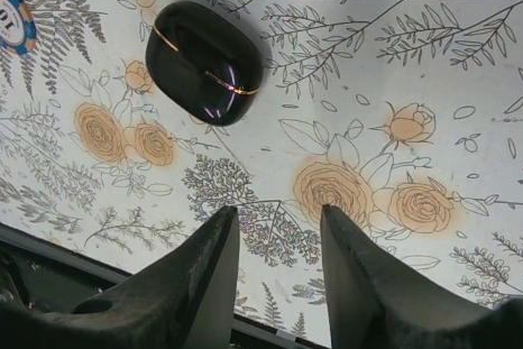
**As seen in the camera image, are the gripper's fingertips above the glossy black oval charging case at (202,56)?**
No

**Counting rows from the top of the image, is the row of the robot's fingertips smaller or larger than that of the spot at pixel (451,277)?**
Smaller

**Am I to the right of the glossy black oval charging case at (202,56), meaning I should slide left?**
Yes

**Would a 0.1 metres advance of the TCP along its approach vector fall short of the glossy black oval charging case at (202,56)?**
No

